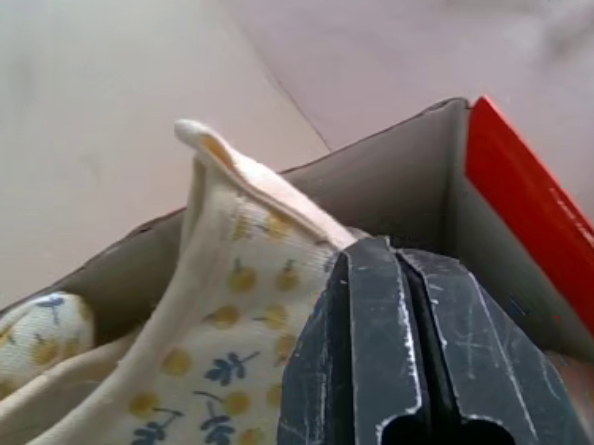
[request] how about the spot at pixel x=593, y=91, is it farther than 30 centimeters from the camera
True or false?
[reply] False
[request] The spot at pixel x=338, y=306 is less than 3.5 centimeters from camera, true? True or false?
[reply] False
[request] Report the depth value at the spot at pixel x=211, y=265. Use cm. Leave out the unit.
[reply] 12.1
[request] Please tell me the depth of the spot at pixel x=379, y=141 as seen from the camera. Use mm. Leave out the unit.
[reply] 140
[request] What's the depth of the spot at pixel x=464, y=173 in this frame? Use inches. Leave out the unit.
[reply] 5.5
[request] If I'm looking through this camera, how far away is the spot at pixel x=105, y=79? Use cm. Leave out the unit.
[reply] 23.5
